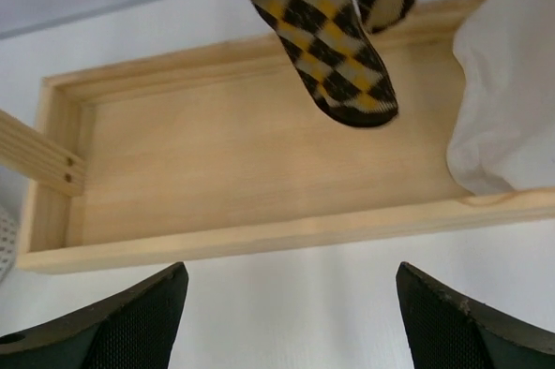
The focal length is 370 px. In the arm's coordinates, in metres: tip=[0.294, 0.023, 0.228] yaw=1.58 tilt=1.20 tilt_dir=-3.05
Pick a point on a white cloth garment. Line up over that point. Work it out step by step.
White cloth garment: at (525, 86)
Going straight down, the gripper lands at: (336, 311)
Offset right in the picture ≈ 0.167 m
Offset up in the picture ≈ 0.170 m
Picture right, in the arm's axes = (cos(yaw), sin(yaw)) = (cos(1.58), sin(1.58)) = (-0.009, 1.000)
Picture up, in the arm's axes = (-sin(yaw), cos(yaw)) = (-1.000, -0.009)
Move = offset right · picture right + offset up · picture up = 0.167 · (-0.009, 1.000) + 0.170 · (-1.000, -0.009) = (-0.172, 0.165) m
New position = tip + move = (0.294, 0.023) + (-0.172, 0.165) = (0.122, 0.188) m
Distance to move = √((-0.172)² + 0.165²) = 0.238 m
Lined up to begin with (within 0.02 m)? 0.238 ≥ 0.02, so no
